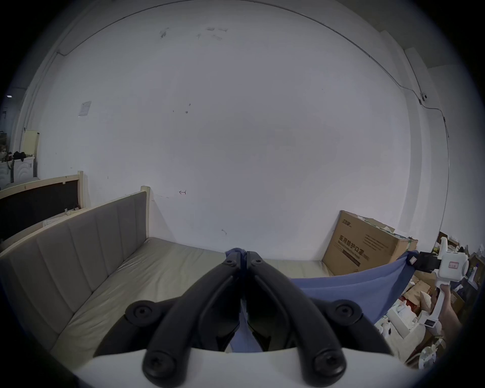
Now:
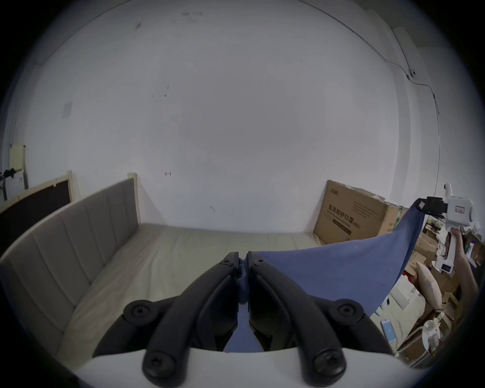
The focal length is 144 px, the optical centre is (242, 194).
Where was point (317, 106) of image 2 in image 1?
[335, 135]
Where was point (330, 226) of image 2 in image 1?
[339, 257]
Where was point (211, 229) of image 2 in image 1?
[220, 251]
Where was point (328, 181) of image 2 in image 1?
[341, 211]
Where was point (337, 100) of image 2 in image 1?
[355, 130]
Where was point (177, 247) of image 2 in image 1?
[186, 267]
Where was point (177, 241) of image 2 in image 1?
[186, 261]
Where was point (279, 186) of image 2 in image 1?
[293, 215]
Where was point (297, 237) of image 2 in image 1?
[305, 265]
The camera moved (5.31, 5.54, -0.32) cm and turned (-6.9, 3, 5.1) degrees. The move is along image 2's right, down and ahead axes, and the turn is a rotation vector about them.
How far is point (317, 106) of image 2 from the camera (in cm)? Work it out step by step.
Match in image 1: (335, 135)
Lens distortion: too large to triangulate
Estimated depth ≈ 89.4 cm
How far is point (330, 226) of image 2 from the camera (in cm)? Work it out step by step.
Match in image 1: (339, 257)
Lens distortion: too large to triangulate
Estimated depth ≈ 102.5 cm
